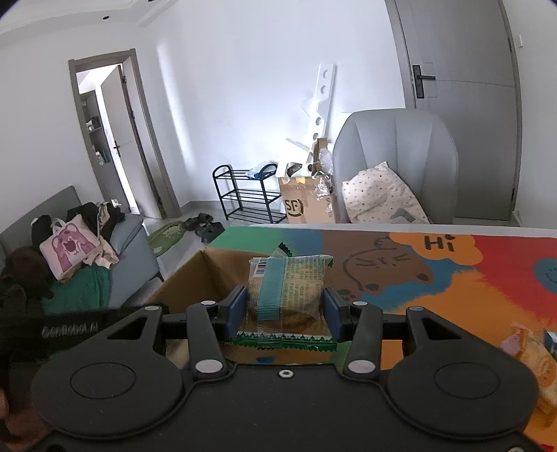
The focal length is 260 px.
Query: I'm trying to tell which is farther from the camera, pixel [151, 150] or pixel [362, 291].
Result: pixel [151, 150]
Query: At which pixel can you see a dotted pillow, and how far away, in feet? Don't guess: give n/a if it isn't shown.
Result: [379, 195], 2.8 ft
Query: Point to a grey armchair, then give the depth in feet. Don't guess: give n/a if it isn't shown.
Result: [397, 156], 2.9 ft
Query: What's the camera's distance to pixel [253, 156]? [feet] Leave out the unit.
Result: 7.2
